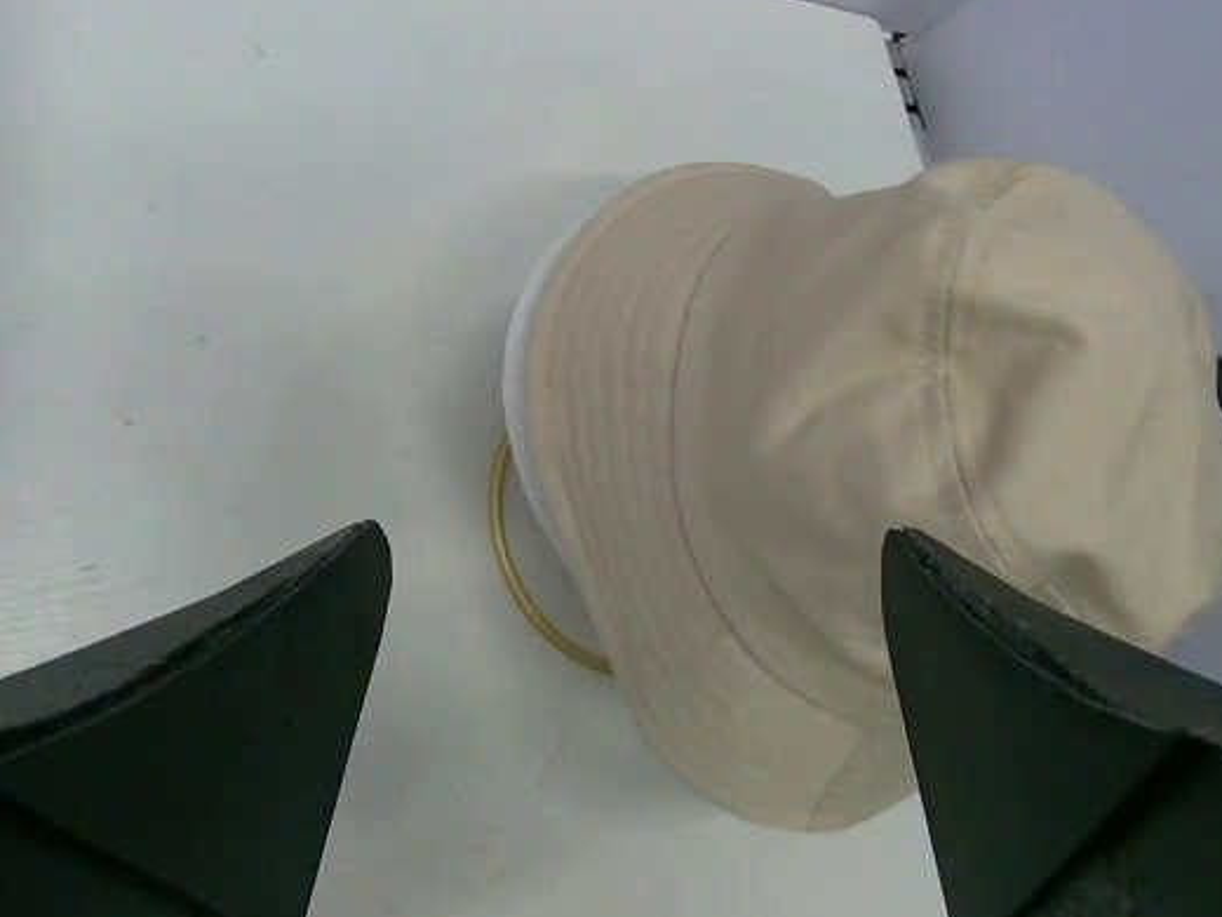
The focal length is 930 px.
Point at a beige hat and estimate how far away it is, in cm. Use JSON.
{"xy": [781, 372], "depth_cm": 23.9}
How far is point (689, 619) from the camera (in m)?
0.27
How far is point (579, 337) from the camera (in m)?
0.29
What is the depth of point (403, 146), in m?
0.41
